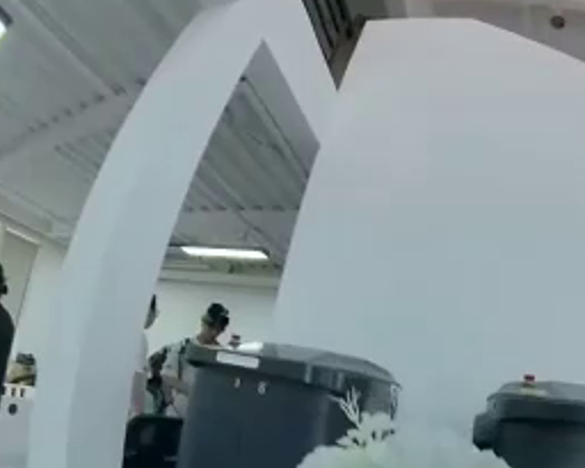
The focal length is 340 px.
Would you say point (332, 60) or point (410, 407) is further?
point (332, 60)

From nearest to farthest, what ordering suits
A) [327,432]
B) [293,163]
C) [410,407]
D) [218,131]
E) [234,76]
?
[327,432]
[410,407]
[234,76]
[293,163]
[218,131]

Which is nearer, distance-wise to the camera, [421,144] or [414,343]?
[414,343]

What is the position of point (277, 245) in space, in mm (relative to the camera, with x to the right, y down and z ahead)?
(-176, 133, 4318)

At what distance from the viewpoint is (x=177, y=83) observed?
1325mm

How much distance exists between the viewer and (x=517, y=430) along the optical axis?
0.547 m

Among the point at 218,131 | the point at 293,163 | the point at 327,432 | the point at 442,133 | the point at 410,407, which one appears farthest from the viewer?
the point at 218,131

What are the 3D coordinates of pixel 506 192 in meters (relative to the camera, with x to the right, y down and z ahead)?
(1.085, -0.275, 1.630)

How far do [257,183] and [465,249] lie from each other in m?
2.296

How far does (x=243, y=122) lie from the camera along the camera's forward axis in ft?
8.808

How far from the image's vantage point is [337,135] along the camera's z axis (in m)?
2.261

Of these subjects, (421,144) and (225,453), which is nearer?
(225,453)

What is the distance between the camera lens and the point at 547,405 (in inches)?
19.78

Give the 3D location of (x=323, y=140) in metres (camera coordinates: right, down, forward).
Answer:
(0.175, -0.591, 2.281)

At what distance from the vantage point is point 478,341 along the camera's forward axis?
134.6 cm

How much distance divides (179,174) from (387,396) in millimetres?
1016

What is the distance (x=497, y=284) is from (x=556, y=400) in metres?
1.029

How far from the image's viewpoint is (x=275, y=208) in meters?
3.866

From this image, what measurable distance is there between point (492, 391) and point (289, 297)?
112.8 cm

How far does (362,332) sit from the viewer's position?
1.596 metres

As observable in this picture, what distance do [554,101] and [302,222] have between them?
1732 mm

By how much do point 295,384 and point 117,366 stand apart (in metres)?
0.609

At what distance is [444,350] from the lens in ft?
4.569
